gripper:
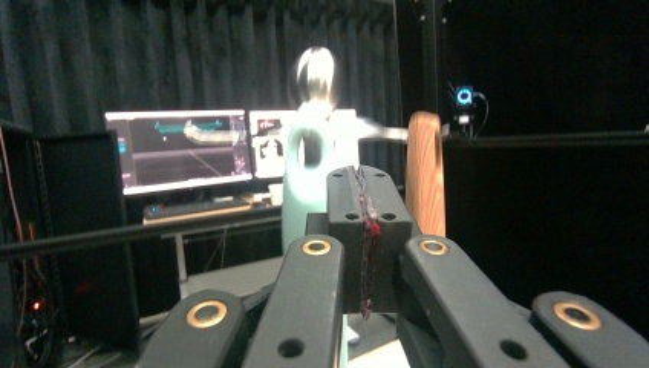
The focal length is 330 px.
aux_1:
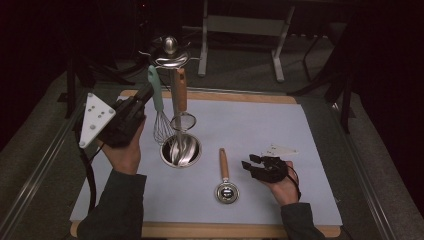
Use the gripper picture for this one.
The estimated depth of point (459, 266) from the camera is 6.8 cm.
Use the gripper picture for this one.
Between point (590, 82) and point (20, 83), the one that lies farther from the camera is point (20, 83).
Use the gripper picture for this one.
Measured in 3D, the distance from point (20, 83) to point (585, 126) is 239.2 cm.
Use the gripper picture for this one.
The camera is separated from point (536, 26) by 117.3 cm.
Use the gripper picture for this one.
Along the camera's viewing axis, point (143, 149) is 146.1 cm out.
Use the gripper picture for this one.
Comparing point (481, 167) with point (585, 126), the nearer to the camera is point (585, 126).
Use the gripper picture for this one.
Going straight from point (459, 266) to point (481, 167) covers 146.3 cm.
